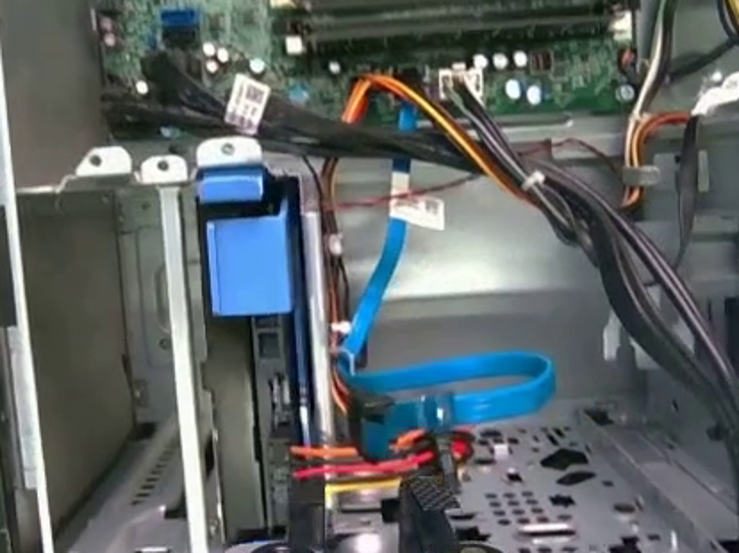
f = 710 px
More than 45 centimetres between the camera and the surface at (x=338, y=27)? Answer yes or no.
no
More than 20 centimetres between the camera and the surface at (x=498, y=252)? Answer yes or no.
yes
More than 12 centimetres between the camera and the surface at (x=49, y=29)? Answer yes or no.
yes
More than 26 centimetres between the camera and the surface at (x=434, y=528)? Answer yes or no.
no
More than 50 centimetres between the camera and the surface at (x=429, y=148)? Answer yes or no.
no
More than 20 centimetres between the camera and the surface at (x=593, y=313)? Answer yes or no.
yes
